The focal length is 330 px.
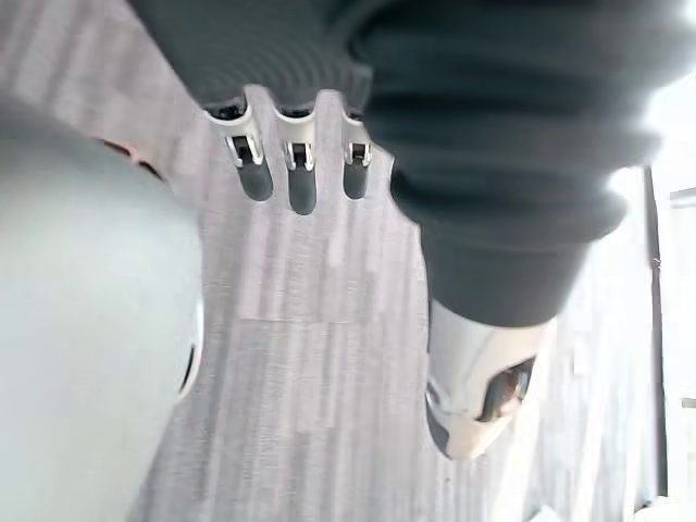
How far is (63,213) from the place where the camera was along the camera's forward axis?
5.13 inches

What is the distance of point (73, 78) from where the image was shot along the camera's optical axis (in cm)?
48.8

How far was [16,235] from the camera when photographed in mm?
117

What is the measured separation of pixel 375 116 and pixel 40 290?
14.1 centimetres

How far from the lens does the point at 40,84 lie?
18.33 inches

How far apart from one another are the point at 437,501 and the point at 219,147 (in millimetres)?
1001

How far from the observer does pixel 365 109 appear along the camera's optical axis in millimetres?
63

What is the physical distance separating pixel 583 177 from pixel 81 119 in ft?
2.16

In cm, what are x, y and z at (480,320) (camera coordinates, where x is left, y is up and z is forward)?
(-3.1, -1.3, 8.3)

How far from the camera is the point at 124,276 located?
0.15 m

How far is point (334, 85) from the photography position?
100mm

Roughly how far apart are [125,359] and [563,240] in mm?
189

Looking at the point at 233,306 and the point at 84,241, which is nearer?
the point at 84,241

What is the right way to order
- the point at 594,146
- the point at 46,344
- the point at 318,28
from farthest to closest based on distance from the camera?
the point at 46,344, the point at 318,28, the point at 594,146

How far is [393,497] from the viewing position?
31.24 inches

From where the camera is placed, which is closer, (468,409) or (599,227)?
(599,227)

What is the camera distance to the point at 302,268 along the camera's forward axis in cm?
69.3

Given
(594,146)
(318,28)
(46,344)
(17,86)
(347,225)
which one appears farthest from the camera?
(347,225)

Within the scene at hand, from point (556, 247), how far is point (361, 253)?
718 mm

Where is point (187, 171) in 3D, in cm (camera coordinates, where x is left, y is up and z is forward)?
(29.2, 17.0, 57.2)

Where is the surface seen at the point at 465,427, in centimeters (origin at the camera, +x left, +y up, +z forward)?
(-5.4, -7.9, 16.3)

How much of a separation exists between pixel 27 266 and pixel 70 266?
14 mm

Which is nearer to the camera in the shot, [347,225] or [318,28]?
[318,28]
